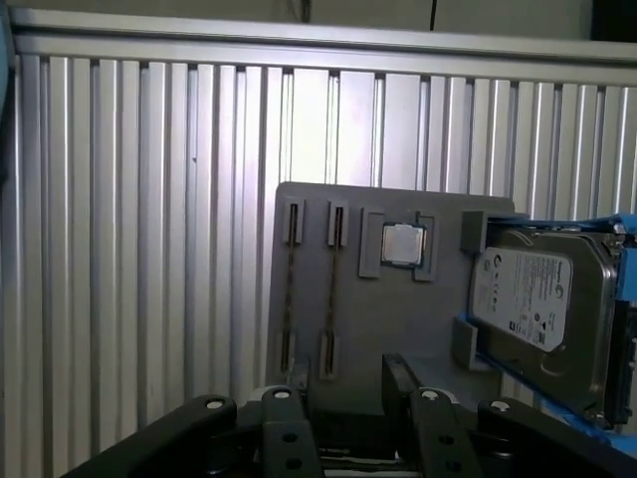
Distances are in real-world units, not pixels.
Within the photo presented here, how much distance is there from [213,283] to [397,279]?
0.159 meters

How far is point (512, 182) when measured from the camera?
34.8 centimetres

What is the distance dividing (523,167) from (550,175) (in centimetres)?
3.0

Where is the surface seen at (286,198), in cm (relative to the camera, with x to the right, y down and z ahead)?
(-2.7, -3.6, 31.6)

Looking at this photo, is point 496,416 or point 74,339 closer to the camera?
point 496,416

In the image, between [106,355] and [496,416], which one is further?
[106,355]

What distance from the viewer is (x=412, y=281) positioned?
338 mm

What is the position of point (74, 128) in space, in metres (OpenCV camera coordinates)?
(-0.205, -0.096, 0.326)

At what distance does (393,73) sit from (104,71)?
0.243 meters

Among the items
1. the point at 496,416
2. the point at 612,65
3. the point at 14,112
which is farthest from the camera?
the point at 612,65

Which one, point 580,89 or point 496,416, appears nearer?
point 496,416

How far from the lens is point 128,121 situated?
0.328 metres

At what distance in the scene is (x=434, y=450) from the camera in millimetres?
84

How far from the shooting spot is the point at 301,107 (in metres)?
0.334

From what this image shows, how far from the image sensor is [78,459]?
13.49 inches

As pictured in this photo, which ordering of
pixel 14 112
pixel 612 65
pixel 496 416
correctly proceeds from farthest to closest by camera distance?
pixel 612 65 > pixel 14 112 > pixel 496 416

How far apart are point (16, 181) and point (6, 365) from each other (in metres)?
0.158

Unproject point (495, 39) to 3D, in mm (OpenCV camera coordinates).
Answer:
(151, -176, 335)

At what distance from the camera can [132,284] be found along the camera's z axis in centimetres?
33.6

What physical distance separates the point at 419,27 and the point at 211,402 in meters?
0.356

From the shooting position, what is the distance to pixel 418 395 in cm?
11.2

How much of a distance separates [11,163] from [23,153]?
13 millimetres

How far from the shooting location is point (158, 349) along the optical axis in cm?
34.0
